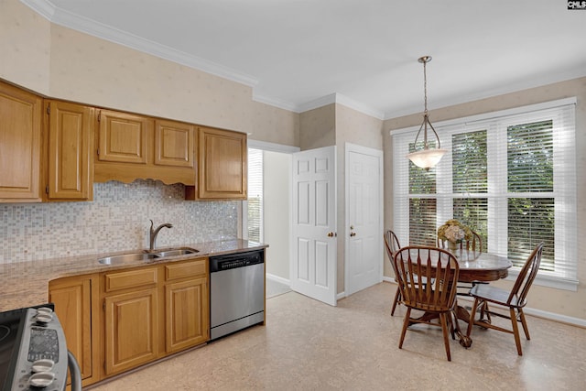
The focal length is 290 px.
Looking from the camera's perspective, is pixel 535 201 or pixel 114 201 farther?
pixel 535 201

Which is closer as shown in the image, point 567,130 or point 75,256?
point 75,256

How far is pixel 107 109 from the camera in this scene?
2.39 m

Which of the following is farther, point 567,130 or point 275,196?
point 275,196

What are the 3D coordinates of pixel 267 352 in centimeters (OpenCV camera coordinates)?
(-23, 141, 261)

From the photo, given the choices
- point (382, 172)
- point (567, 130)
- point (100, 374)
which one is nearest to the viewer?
point (100, 374)

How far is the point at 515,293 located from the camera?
255cm

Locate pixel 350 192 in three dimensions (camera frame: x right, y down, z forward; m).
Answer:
(0.80, -0.04, 4.05)

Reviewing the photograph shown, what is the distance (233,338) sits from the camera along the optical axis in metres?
2.86

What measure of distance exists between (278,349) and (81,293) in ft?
5.45

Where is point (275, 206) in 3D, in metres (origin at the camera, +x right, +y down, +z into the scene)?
(-0.30, 0.18, 4.87)

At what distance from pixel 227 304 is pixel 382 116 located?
3.66 m

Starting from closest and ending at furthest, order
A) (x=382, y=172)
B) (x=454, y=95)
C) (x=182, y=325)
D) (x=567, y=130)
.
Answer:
1. (x=182, y=325)
2. (x=567, y=130)
3. (x=454, y=95)
4. (x=382, y=172)

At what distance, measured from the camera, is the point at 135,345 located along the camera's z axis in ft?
7.52

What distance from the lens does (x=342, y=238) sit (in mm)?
3943

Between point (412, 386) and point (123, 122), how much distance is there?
3.09 m

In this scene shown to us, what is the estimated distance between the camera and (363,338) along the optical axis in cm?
287

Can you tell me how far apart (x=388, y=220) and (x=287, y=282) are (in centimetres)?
192

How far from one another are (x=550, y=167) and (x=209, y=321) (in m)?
4.06

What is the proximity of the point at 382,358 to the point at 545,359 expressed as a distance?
1.37 m

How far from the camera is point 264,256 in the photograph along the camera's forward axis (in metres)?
3.09

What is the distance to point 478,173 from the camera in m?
3.85

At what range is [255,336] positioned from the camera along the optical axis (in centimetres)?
290
